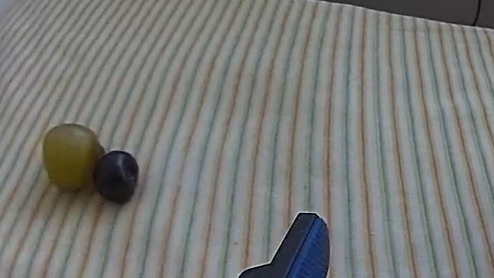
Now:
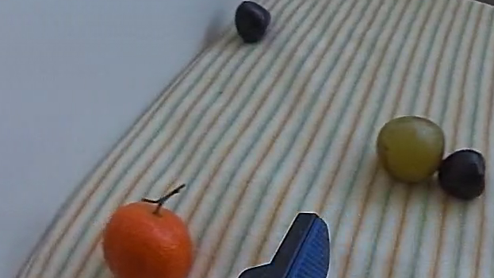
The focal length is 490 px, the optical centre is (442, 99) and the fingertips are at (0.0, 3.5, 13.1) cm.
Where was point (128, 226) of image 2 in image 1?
out of view
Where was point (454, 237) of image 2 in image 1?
[102, 244]
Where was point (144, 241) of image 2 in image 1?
out of view
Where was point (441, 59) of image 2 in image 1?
[136, 55]
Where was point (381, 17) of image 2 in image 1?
[93, 21]
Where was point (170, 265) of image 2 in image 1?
out of view
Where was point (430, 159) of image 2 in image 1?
[80, 164]
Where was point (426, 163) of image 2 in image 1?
[77, 169]
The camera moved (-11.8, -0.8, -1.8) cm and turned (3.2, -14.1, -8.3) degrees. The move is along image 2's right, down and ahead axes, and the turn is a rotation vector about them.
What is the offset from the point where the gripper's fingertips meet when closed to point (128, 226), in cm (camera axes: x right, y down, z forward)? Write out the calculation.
Same point in image 1: out of view, so can't triangulate
Depth ≈ 14.9 cm
Right of the camera ≈ -11.6 cm
Down from the camera ≈ 4.7 cm
Offset = (right, down, depth) − fingertips = (-11.6, 4.7, 14.9) − (0.0, 3.5, 13.1) = (-11.6, 1.2, 1.8) cm
Would closing now pinch that exact spot? no
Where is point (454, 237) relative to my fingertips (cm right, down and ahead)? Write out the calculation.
Same point in image 1: (102, 244)
Lens distortion: too large to triangulate
Depth ≈ 21.8 cm
Right of the camera ≈ 0.5 cm
Down from the camera ≈ 6.3 cm
Offset = (right, down, depth) − fingertips = (0.5, 6.3, 21.8) − (0.0, 3.5, 13.1) = (0.5, 2.8, 8.7) cm
Would closing now pinch that exact spot? no
